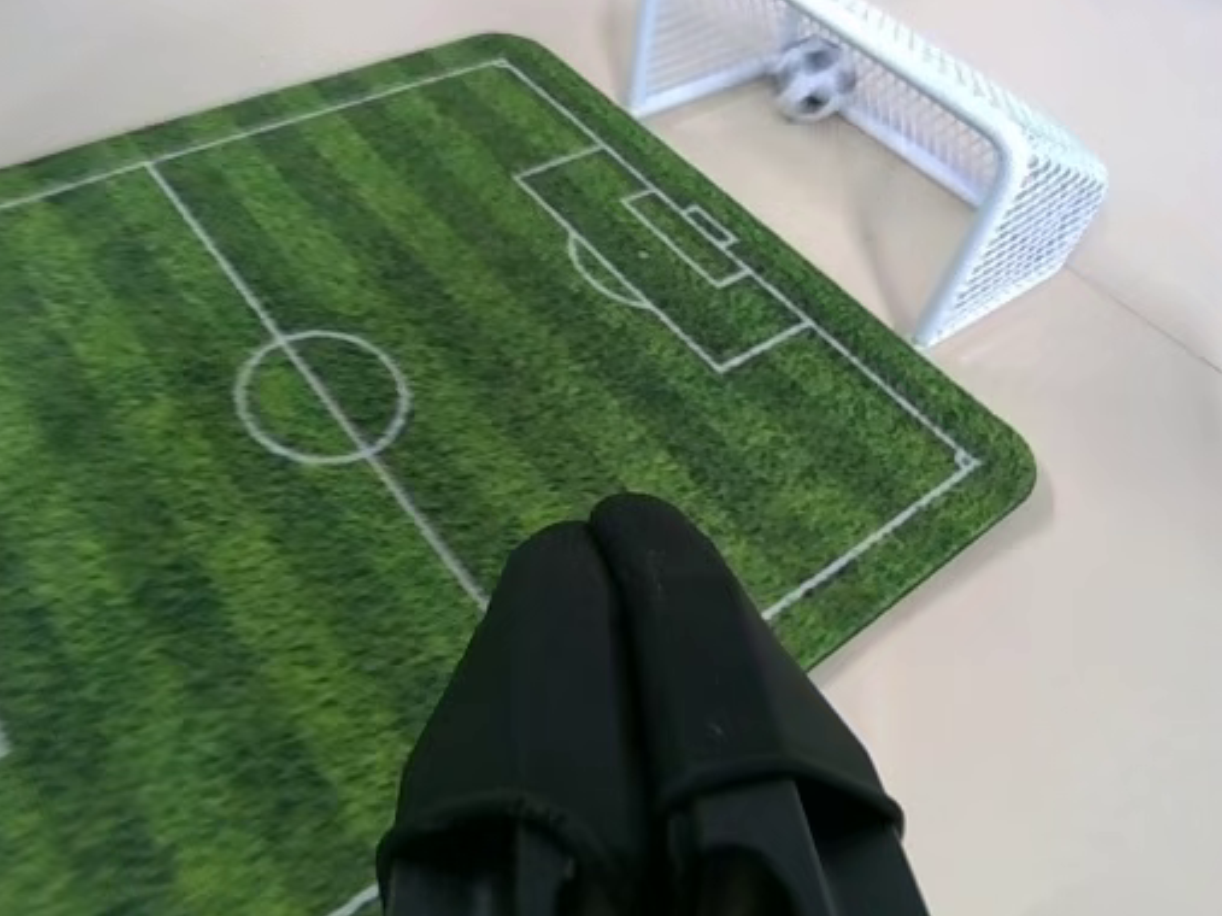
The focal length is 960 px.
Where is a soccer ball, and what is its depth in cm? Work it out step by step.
Position in the image: (811, 75)
Edges: (804, 37), (823, 116)
Size in pixels = sqrt((823 - 804)^2 + (116 - 37)^2) = 81 px
True size: about 2.4 cm
Depth = focal length * true size / size in pixels = 960 * 2.4 / 81 = 28.4 cm
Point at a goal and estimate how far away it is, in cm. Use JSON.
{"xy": [876, 109], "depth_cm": 28.7}
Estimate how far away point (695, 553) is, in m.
0.081
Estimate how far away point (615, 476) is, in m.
0.194
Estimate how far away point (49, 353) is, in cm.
20.0
